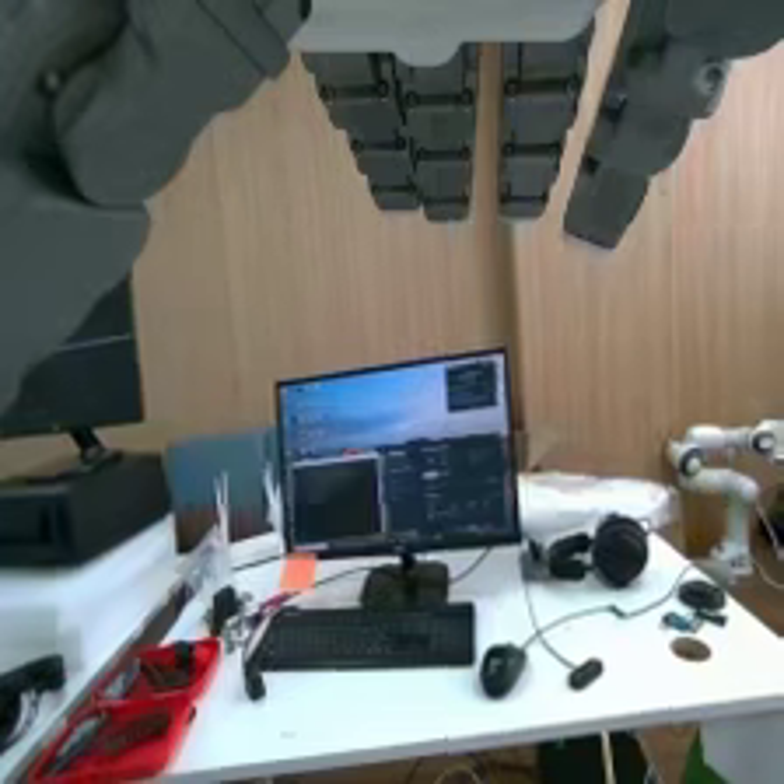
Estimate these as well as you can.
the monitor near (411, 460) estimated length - 53.1 centimeters
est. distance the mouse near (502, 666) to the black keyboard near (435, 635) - 16.4 centimeters
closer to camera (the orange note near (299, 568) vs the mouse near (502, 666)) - The mouse
